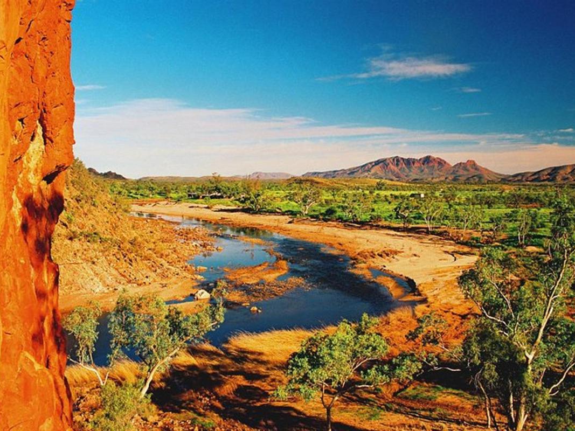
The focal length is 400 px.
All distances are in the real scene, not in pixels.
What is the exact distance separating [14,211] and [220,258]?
6469cm

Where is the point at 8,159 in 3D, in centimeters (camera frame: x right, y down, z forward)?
(-771, -156, 1123)

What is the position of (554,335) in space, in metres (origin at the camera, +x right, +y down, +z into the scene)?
(16.85, 7.57, 25.19)

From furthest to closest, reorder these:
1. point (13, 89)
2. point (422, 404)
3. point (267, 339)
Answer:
point (267, 339), point (422, 404), point (13, 89)

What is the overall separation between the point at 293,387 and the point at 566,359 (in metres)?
17.8

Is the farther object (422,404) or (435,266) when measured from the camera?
(435,266)

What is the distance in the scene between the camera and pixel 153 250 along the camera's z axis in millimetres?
65473

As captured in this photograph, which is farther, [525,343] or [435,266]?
[435,266]

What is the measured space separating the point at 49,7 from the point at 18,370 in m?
11.2

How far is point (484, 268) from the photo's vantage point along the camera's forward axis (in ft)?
75.7

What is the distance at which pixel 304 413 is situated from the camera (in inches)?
1121

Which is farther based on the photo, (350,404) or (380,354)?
(350,404)

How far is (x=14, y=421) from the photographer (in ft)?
37.2

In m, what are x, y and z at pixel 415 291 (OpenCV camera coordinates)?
(18.97, 11.20, 59.23)

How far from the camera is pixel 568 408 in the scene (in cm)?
1813

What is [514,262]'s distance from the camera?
2483 centimetres

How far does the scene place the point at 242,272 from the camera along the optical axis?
65911 mm

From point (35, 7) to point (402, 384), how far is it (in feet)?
109

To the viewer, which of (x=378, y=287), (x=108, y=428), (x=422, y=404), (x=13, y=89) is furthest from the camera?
(x=378, y=287)

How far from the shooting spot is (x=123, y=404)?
796 inches

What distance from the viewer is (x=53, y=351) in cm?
1469

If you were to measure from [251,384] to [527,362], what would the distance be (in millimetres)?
20298

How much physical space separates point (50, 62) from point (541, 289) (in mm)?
27714
